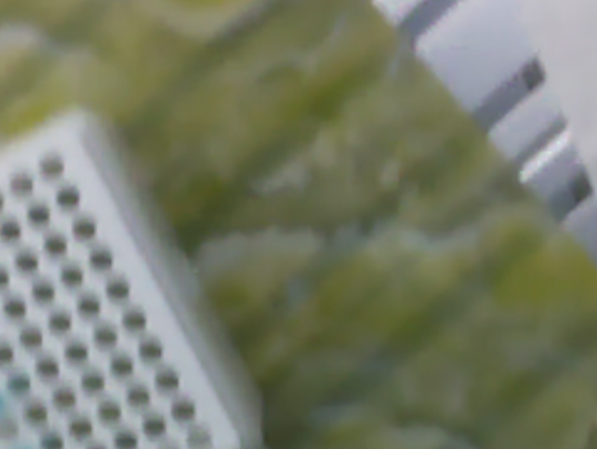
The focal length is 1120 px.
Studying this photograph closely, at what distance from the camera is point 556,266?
0.396 m

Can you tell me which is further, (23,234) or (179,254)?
(179,254)

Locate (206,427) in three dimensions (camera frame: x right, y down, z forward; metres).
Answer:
(-0.029, 0.063, 0.344)

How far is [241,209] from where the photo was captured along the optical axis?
39.7 centimetres

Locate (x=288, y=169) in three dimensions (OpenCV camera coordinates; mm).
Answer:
(-4, -19, 396)

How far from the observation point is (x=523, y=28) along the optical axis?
1.285 ft

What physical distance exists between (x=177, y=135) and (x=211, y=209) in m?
0.029

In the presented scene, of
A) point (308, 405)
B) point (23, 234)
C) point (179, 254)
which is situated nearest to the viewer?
point (23, 234)

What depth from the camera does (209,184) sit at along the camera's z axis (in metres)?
0.397

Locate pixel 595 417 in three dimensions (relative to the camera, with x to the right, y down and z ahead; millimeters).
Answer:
(105, 69, 398)

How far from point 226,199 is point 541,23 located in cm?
12.3

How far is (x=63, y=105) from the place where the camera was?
396 mm

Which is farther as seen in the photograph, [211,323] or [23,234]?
[211,323]

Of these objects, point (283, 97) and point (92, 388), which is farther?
point (283, 97)

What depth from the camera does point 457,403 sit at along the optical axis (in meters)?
0.399

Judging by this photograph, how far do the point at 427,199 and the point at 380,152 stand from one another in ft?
0.077

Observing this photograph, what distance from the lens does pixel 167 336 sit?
34.3 cm

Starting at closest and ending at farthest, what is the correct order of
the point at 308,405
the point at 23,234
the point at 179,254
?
the point at 23,234
the point at 179,254
the point at 308,405

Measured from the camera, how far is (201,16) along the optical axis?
0.393m

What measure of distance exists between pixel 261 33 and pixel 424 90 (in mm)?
60

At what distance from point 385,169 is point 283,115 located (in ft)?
0.133

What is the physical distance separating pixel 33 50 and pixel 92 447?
14.3cm

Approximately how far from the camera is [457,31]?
392 mm
